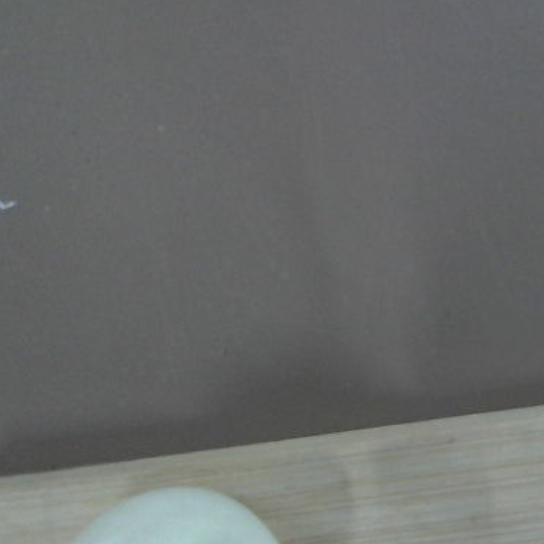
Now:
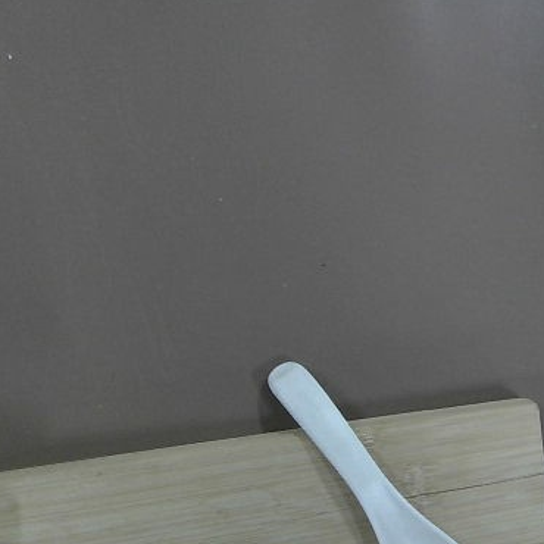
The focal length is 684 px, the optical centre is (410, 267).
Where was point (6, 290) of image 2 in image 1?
[312, 196]
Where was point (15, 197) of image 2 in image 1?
[315, 75]
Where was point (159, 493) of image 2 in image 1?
[533, 470]
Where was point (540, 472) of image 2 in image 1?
out of view
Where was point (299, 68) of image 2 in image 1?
out of view
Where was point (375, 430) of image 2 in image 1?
out of view
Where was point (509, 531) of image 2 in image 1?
out of view
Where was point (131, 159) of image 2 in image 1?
[455, 14]
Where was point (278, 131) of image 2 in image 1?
out of view
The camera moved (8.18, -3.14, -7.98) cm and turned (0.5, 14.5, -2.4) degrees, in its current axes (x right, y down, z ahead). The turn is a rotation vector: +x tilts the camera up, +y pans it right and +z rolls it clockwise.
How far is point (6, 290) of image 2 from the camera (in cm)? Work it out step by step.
In image 1: (312, 196)
Lens distortion: small
Without the rotation = (312, 196) rotated by (-0.5, -14.5, 2.4) degrees = (128, 189)
Disparity in x = 128 - 6 = 122 px
Pixels from centre = 128 - 410 = -282 px
Depth = (focal length · move right - pixels from centre · move ahead) / disparity = (684 · 8.18 - (-282) · (-7.98)) / 122 = (5595.12 - 2250.36) / 122 = 3344.76 / 122 = 27.4 cm
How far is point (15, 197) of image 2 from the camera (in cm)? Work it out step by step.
In image 1: (315, 75)
Lens distortion: small
Without the rotation = (315, 75) rotated by (-0.5, -14.5, 2.4) degrees = (137, 60)
Disparity in y = 60 - 197 = -137 px
Pixels from centre = 60 - 267 = -207 px
Depth = (focal length · move down - pixels from centre · move ahead) / disparity = (684 · (-3.14) - (-207) · (-7.98)) / (-137) = (-2147.76 - 1651.86) / (-137) = -3799.62 / (-137) = 27.7 cm
